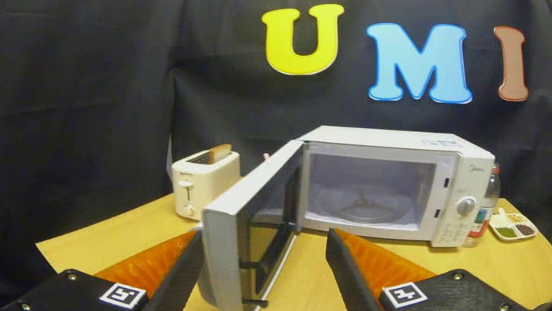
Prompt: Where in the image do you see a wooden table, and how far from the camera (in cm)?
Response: <299, 309>, 30.7 cm

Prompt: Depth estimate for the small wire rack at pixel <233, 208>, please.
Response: Not in the image.

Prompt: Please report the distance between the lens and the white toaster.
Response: 55.0 cm.

